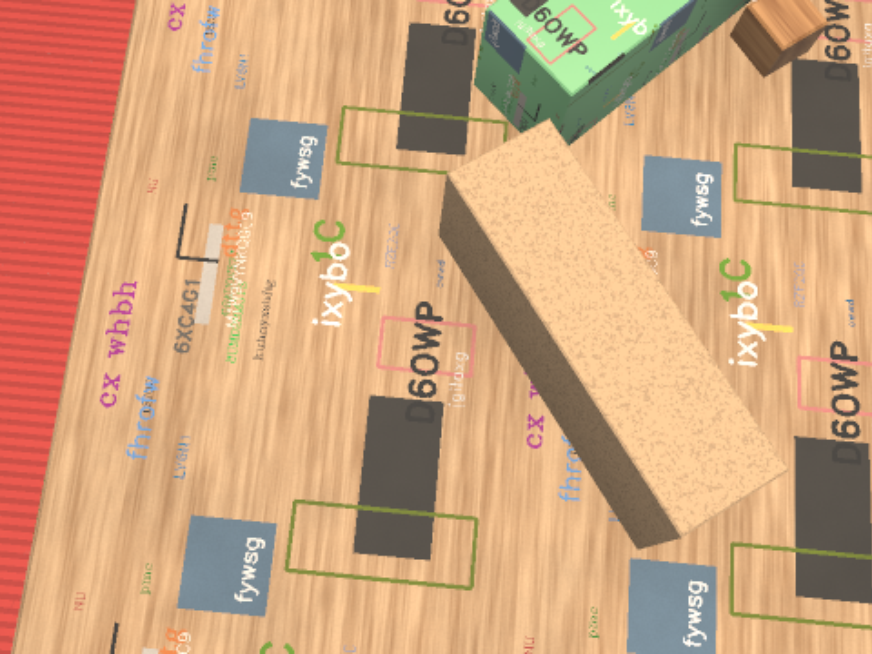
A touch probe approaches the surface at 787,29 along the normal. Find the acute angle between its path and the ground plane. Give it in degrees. 89
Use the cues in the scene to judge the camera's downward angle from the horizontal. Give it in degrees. 74
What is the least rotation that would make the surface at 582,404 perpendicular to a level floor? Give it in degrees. 0
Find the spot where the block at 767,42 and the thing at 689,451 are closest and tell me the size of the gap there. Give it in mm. 113
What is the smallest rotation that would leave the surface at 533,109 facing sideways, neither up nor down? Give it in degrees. 0
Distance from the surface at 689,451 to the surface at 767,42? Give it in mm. 189
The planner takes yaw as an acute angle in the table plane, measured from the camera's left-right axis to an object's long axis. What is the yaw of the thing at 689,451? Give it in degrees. 59
